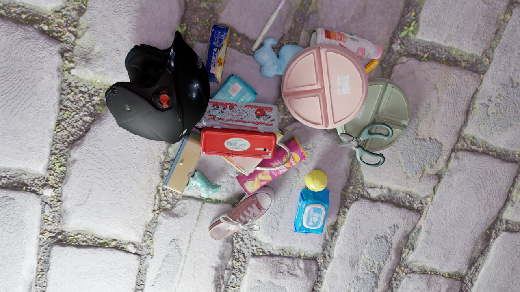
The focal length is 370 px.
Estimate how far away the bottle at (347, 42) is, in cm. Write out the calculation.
Edges: (311, 34), (382, 53)
Real span ≈ 19.9 cm
Span in the image = √((382 − 311)² + (53 − 34)²) = 73 px
Distance from the camera = focal length × real span / span in the image = 370 × 19.9 / 73 = 100.9 cm
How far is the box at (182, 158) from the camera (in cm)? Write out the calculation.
Edges: (198, 133), (172, 191)
Real span ≈ 17.7 cm
Span in the image = √((198 − 172)² + (191 − 133)²) = 64 px
Distance from the camera = focal length × real span / span in the image = 370 × 17.7 / 64 = 102.3 cm
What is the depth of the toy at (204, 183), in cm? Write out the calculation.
Edges: (189, 177), (214, 193)
Real span ≈ 8.7 cm
Span in the image = √((214 − 189)² + (193 − 177)²) = 30 px
Distance from the camera = focal length × real span / span in the image = 370 × 8.7 / 30 = 107.3 cm
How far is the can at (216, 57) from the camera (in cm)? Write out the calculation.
Edges: (221, 26), (211, 82)
Real span ≈ 14.9 cm
Span in the image = √((221 − 211)² + (82 − 26)²) = 57 px
Distance from the camera = focal length × real span / span in the image = 370 × 14.9 / 57 = 96.7 cm
